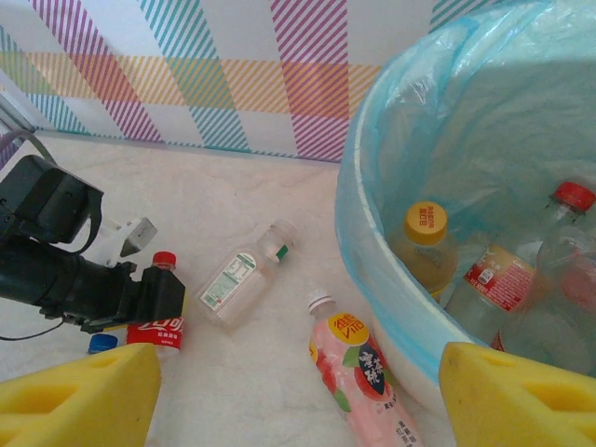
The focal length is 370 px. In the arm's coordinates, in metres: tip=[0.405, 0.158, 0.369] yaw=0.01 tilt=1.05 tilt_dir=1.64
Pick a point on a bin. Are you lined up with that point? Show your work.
Bin: at (358, 214)
Spot straight below the gripper: (337, 442)
Offset right in the image ≈ 0.024 m
Offset up in the image ≈ 0.082 m
Image right, in the arm's axes = (cos(yaw), sin(yaw)) = (cos(0.01), sin(0.01)) = (1.000, 0.010)
Image up, in the arm's axes = (-sin(yaw), cos(yaw)) = (-0.010, 1.000)
Move = offset right · image right + offset up · image up = 0.024 · (1.000, 0.010) + 0.082 · (-0.010, 1.000) = (0.023, 0.082) m
Target = tip + move = (0.405, 0.158) + (0.023, 0.082) = (0.428, 0.240) m
Length of the move = √(0.023² + 0.082²) = 0.085 m
Lined up (within 0.02 m)? 0.085 ≥ 0.02, so no
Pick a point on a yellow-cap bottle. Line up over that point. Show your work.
Yellow-cap bottle: at (424, 246)
Spot straight below the gripper: (337, 442)
Offset right in the image ≈ 0.079 m
Offset up in the image ≈ 0.118 m
Image right, in the arm's axes = (cos(yaw), sin(yaw)) = (cos(0.01), sin(0.01)) = (1.000, 0.010)
Image up, in the arm's axes = (-sin(yaw), cos(yaw)) = (-0.010, 1.000)
Move = offset right · image right + offset up · image up = 0.079 · (1.000, 0.010) + 0.118 · (-0.010, 1.000) = (0.078, 0.119) m
Target = tip + move = (0.405, 0.158) + (0.078, 0.119) = (0.483, 0.277) m
Length of the move = √(0.078² + 0.119²) = 0.142 m
Lined up already (within 0.02 m)? 0.142 ≥ 0.02, so no
